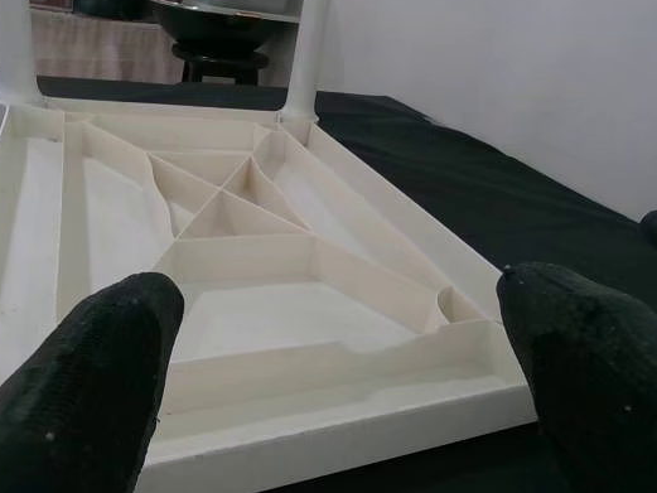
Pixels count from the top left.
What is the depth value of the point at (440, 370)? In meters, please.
Roughly 0.283 m from the viewpoint.
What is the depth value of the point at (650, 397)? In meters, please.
Roughly 0.066 m from the viewpoint.
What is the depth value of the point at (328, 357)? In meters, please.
Roughly 0.248 m from the viewpoint.
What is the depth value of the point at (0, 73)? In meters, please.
Roughly 0.506 m from the viewpoint.
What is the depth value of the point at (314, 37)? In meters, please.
Roughly 0.598 m from the viewpoint.
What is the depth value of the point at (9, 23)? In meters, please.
Roughly 0.483 m from the viewpoint.
